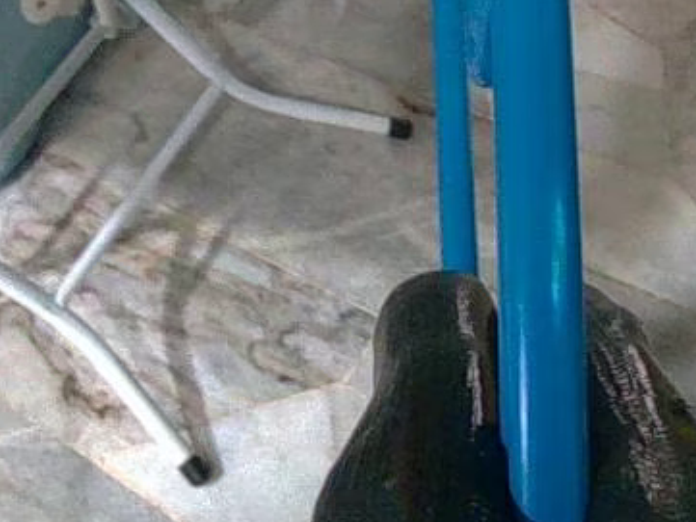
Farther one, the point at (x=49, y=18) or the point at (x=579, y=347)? point at (x=49, y=18)
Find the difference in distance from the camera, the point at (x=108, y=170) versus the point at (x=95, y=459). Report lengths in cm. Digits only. 17.7
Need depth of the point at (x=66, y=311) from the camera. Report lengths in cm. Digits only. 84.5
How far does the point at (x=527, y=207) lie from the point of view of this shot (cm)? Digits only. 6.3
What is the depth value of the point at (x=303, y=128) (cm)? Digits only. 103.3
